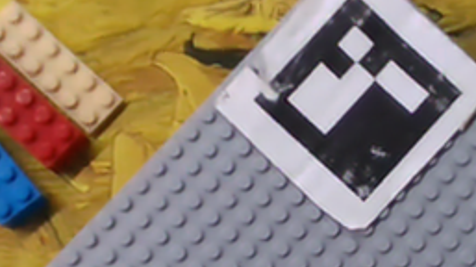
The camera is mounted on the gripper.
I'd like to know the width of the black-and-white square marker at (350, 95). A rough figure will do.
68 millimeters.
